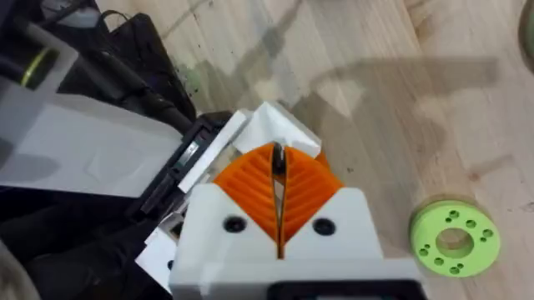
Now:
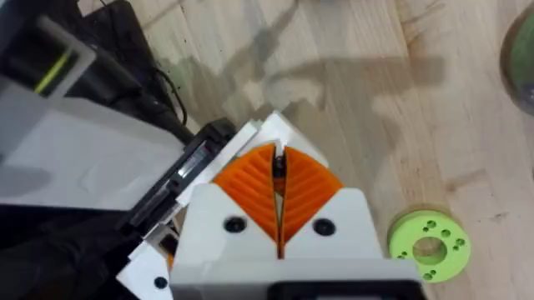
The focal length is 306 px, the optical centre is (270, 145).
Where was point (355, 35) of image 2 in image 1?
[361, 25]
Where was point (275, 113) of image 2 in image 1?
[268, 103]
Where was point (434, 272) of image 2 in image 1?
[461, 266]
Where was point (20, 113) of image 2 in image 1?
[26, 107]
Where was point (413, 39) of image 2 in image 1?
[421, 23]
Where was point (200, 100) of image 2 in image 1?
[216, 101]
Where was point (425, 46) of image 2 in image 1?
[434, 28]
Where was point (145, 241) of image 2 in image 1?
[158, 227]
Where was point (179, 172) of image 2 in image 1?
[179, 161]
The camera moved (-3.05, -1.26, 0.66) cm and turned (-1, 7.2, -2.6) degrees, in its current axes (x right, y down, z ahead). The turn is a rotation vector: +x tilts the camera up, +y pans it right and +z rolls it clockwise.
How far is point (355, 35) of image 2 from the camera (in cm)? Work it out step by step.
Same point in image 1: (361, 25)
Lens distortion: small
Without the rotation = (361, 25) rotated by (1, -7.2, 2.6) degrees = (326, 26)
Shift in x = 326 - 355 = -29 px
Pixels from centre = 326 - 270 = 56 px
Depth = (focal length * move right - pixels from centre * move ahead) / shift = (306 * (-3.05) - 56 * 0.66) / (-29) = (-933.3 - 36.96) / (-29) = -970.26 / (-29) = 33.5 cm
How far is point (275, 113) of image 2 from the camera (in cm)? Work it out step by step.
Same point in image 1: (268, 103)
Lens distortion: small
Without the rotation = (268, 103) rotated by (1, -7.2, 2.6) degrees = (231, 96)
Shift in x = 231 - 275 = -44 px
Pixels from centre = 231 - 270 = -39 px
Depth = (focal length * move right - pixels from centre * move ahead) / shift = (306 * (-3.05) - (-39) * 0.66) / (-44) = (-933.3 - (-25.74)) / (-44) = -907.56 / (-44) = 20.6 cm
